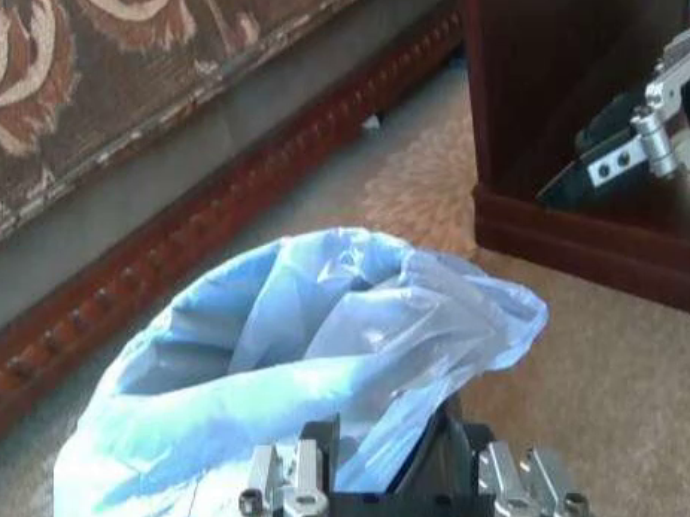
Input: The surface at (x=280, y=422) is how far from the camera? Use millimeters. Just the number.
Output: 233
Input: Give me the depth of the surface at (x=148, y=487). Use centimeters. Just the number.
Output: 23
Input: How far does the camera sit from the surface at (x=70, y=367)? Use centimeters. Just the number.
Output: 69
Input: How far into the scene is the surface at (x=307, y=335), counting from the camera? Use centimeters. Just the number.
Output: 33
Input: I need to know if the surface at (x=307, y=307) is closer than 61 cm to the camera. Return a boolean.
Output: True
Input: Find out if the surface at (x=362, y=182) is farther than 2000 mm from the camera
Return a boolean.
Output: False
